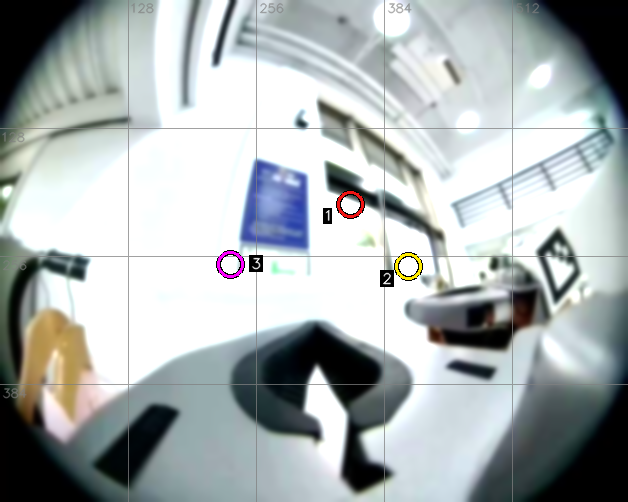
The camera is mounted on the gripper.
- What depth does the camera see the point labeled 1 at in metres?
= 1.57
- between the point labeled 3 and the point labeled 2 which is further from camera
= point labeled 2
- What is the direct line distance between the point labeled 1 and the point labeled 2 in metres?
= 1.15
